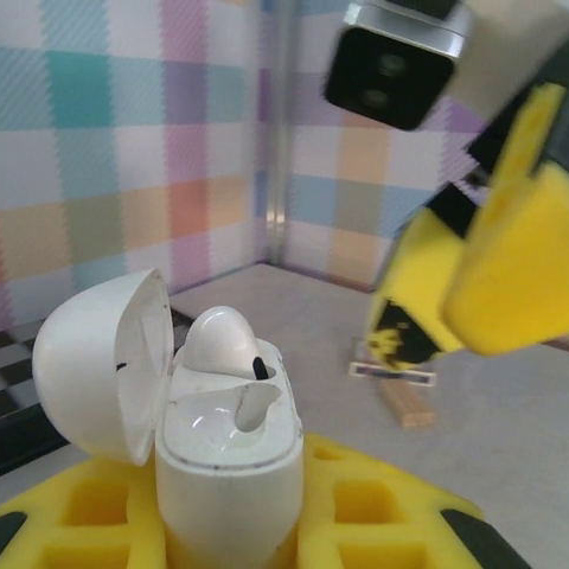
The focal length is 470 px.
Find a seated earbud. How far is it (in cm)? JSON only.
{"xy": [215, 338], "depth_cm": 7.9}
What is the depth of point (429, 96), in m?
0.161
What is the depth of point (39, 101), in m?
0.547
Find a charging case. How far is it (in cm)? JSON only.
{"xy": [229, 462], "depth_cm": 5.5}
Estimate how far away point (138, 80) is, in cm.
63.8
